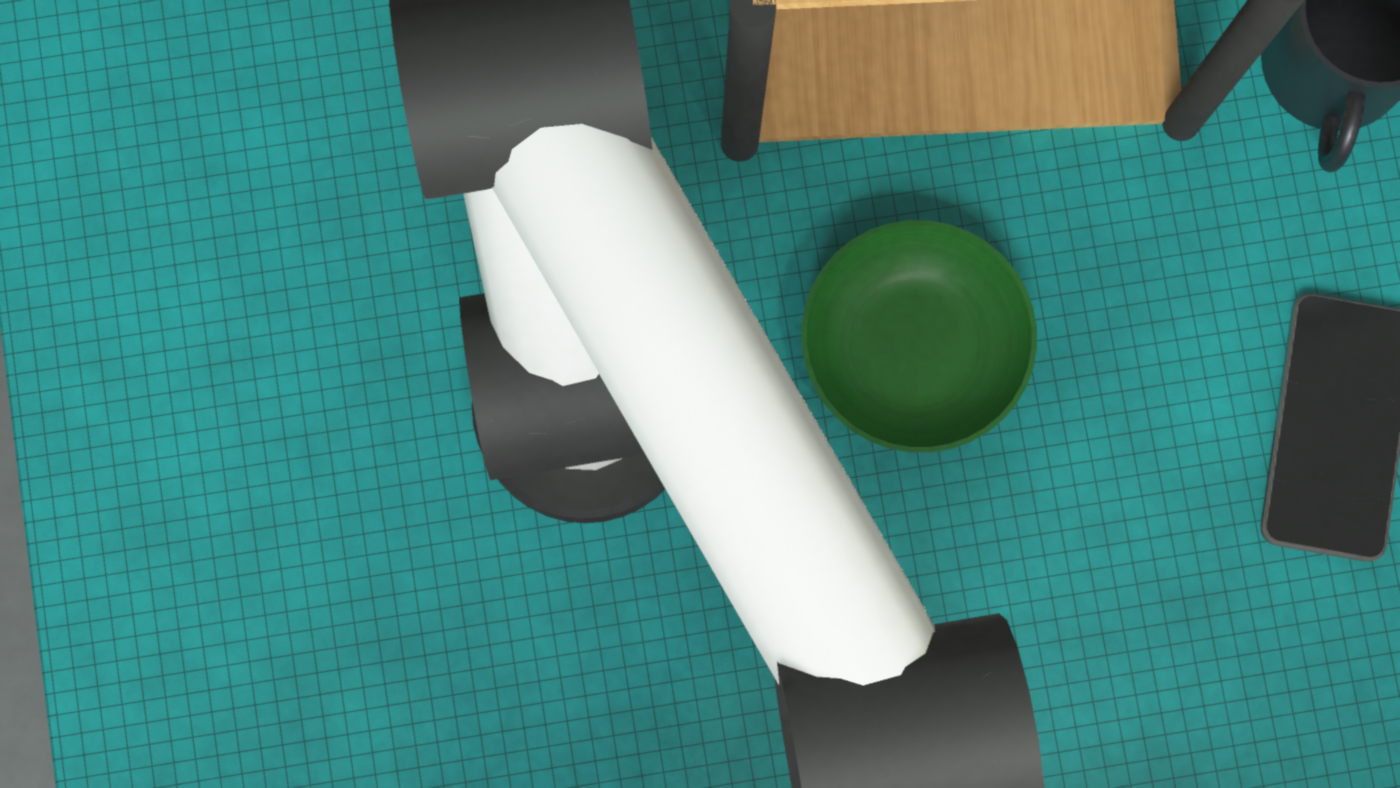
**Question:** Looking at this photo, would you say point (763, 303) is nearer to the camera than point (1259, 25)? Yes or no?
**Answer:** No

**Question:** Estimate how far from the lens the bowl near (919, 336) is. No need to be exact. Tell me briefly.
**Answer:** Estimated at 136 centimeters.

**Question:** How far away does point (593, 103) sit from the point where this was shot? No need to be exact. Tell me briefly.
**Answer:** About 103 centimeters.

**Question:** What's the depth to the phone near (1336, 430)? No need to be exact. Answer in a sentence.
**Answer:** The camera is 135 centimeters from the phone near (1336, 430).

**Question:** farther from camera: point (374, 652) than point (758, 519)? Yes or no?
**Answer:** Yes

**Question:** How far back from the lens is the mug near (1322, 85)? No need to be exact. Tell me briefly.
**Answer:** Maybe 133 centimeters.

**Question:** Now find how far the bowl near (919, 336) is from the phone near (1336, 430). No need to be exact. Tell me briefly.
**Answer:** 23 centimeters or so.

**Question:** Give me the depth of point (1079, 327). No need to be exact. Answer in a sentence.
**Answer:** It's about 137 centimeters away.

